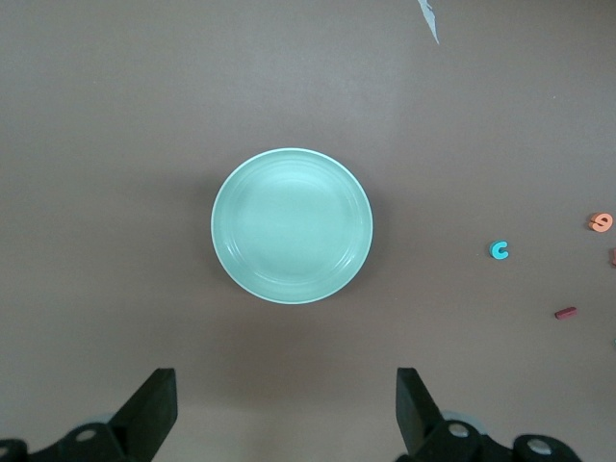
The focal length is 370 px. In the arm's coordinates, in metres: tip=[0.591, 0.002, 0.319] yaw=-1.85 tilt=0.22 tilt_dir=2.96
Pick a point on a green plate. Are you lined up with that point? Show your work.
Green plate: at (292, 226)
Going straight down, the gripper lands at: (296, 208)
Gap right in the image ≈ -0.006 m
Gap up in the image ≈ -0.023 m
Image right, in the arm's axes = (cos(yaw), sin(yaw)) = (cos(-1.85), sin(-1.85)) = (-0.276, -0.961)
Image up, in the arm's axes = (-sin(yaw), cos(yaw)) = (0.961, -0.276)
Move = gap right × image right + gap up × image up = -0.006 × (-0.276, -0.961) + (-0.023) × (0.961, -0.276) = (-0.020, 0.012) m
Target = tip + move = (0.591, 0.002) + (-0.020, 0.012) = (0.571, 0.014) m
Length of the move = √((-0.020)² + 0.012²) = 0.023 m
Lined up (within 0.02 m)? 0.023 ≥ 0.02, so no
